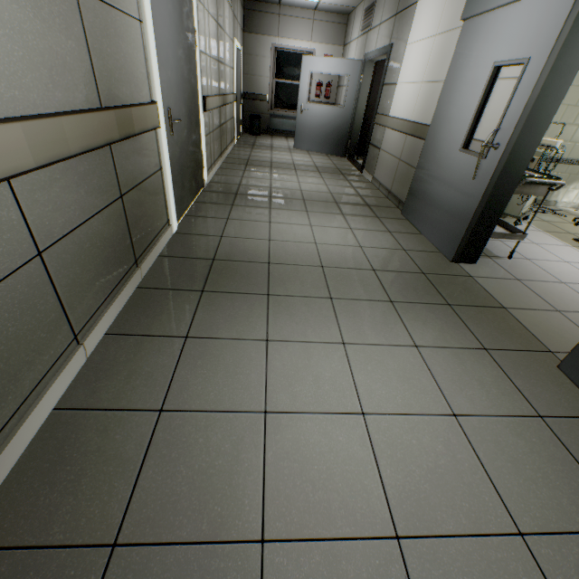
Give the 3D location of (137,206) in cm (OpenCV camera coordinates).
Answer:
(-113, -61, 214)

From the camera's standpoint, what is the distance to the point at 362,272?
2.70 meters

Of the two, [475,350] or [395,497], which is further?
[475,350]

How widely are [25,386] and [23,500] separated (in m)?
0.41

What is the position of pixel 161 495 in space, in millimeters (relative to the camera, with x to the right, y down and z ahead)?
(-491, 789, 1110)

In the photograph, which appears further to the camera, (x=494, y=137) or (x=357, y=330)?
(x=494, y=137)

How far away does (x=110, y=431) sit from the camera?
50.6 inches

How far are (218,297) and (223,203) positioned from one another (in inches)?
83.9

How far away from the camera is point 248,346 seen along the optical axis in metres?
1.79

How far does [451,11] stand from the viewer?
343cm

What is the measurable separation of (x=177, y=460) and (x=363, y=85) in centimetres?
812

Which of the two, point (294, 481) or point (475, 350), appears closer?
point (294, 481)

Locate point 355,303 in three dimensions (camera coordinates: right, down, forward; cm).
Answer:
(52, 11, 229)

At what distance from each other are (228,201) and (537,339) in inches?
142

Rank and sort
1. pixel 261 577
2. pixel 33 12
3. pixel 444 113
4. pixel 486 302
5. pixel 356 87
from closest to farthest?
pixel 261 577 → pixel 33 12 → pixel 486 302 → pixel 444 113 → pixel 356 87

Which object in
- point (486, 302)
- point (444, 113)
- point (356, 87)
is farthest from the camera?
point (356, 87)

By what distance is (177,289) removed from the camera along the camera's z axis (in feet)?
7.20

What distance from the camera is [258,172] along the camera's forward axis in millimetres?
5488

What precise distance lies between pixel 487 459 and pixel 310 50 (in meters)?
11.0

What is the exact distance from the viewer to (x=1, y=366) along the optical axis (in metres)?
1.08

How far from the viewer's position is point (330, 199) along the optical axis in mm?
4520

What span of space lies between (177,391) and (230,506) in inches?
23.6

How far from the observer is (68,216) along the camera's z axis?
1402mm
